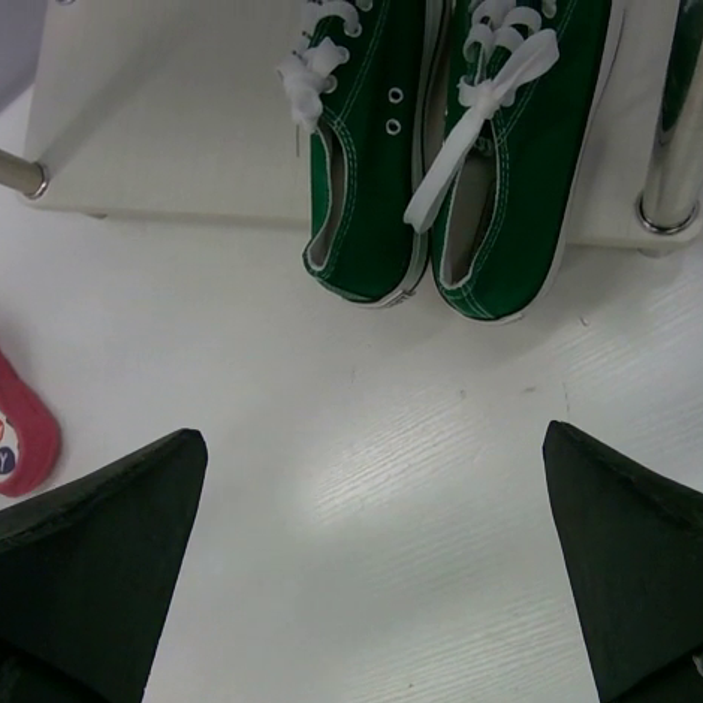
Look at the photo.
**Question:** Is the green sneaker near (531, 60) positioned less than 400 millimetres from the arm's fingertips? Reply YES or NO.
**Answer:** YES

